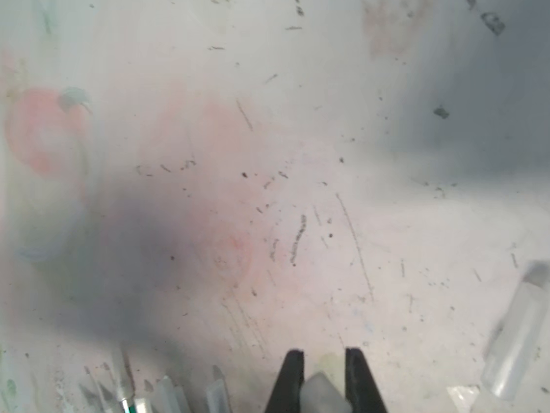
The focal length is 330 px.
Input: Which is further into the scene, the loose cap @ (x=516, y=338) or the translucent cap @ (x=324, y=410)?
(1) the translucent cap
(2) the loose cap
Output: 2
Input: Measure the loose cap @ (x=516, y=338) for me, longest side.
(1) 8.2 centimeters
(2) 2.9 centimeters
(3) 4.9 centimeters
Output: 3
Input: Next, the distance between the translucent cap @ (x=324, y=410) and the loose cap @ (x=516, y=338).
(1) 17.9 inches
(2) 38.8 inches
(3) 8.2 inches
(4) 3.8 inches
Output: 4
